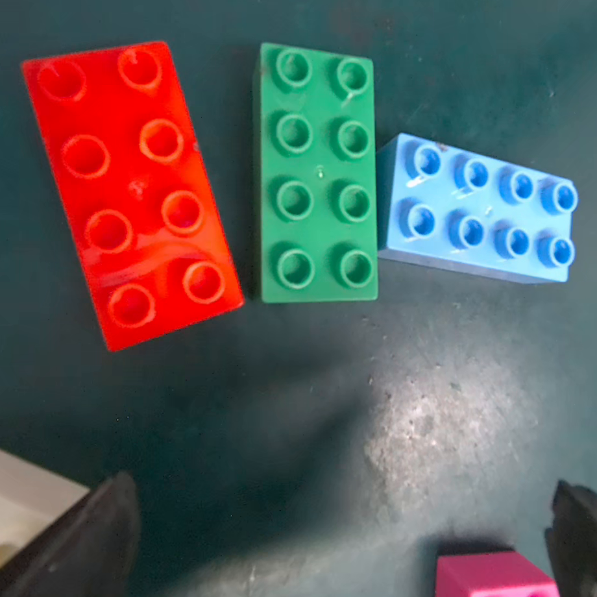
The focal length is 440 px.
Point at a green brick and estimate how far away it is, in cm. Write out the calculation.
Location: (314, 89)
Edges: (313, 50), (318, 301)
Span in the image = sqrt((318 - 313)^2 + (301 - 50)^2) = 251 px
Real span: about 6.1 cm
Distance = focal length * real span / span in the image = 440 * 6.1 / 251 = 10.7 cm
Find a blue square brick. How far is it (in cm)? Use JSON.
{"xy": [470, 213], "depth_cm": 12.6}
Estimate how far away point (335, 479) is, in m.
0.128
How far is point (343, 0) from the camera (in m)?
0.138
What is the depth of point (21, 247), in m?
0.108
